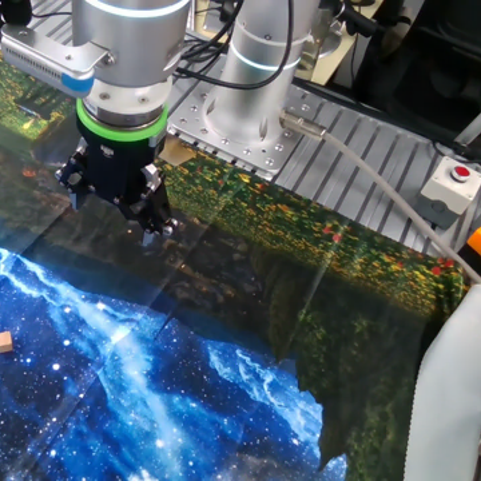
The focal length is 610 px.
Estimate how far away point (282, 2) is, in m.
0.925
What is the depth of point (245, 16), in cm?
98.1
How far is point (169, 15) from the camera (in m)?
0.472
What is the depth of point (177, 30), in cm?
49.3
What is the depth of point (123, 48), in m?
0.486
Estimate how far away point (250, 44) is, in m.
0.998
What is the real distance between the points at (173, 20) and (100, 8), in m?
0.058
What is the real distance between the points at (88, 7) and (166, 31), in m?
0.063
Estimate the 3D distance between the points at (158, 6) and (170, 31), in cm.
3.1
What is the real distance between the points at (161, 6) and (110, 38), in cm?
4.8
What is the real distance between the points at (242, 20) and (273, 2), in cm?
7.2
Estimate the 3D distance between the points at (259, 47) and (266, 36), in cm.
2.3
